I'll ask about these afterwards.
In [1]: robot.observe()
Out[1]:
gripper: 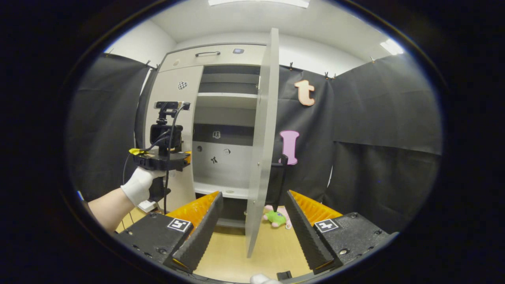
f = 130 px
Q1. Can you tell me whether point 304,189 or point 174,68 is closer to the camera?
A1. I'd say point 174,68.

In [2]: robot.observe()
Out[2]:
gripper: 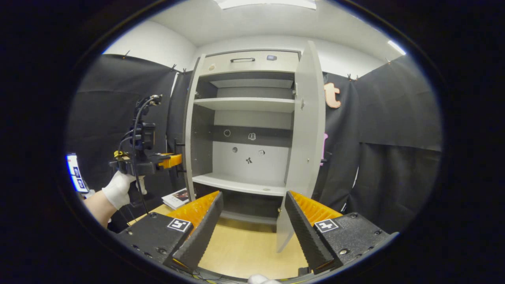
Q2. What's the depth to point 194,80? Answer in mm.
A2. The camera is 507 mm from point 194,80.

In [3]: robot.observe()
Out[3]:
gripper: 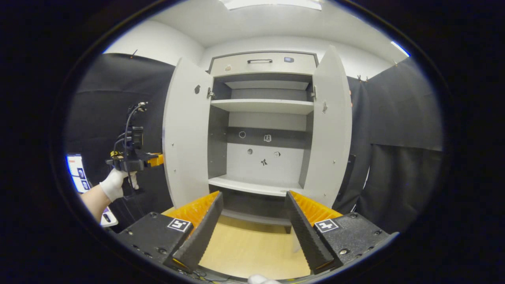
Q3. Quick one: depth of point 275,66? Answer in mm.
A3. Point 275,66 sits about 468 mm away.

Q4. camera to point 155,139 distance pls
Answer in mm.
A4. Maybe 893 mm.

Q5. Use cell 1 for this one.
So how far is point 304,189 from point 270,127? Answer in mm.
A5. Straight line: 1111 mm.

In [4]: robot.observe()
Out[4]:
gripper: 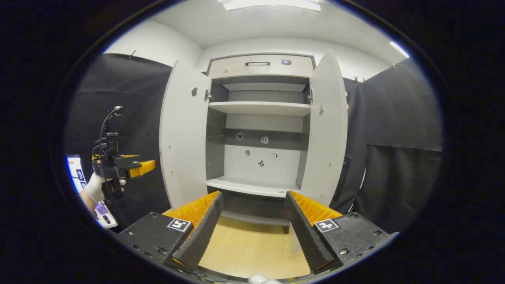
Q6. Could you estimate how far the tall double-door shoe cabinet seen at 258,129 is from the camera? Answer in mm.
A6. I'd estimate 858 mm.

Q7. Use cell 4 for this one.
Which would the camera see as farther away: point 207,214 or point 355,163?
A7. Point 355,163 is further away.

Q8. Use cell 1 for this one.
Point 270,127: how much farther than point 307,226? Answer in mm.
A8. 125 mm.

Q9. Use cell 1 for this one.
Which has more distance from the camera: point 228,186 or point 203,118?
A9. I think point 203,118.

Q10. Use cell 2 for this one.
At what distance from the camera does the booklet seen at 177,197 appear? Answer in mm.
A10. Around 678 mm.

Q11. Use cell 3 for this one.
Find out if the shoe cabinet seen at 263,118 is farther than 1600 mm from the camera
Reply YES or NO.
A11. NO.

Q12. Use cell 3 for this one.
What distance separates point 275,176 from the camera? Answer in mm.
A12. 871 mm or so.

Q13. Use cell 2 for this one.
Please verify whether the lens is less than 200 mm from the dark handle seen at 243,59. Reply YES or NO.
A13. NO.

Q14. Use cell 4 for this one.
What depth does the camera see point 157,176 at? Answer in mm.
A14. Looks like 894 mm.

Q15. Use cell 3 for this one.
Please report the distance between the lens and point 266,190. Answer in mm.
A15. It's 599 mm away.

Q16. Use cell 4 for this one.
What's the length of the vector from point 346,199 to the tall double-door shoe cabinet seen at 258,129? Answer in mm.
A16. roughly 1193 mm

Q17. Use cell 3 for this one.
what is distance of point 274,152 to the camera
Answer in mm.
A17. 856 mm, roughly.

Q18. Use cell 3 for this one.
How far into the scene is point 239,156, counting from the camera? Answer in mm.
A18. 900 mm from the camera.

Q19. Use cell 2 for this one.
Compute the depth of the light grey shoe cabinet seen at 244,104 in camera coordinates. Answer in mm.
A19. Its depth is about 595 mm.

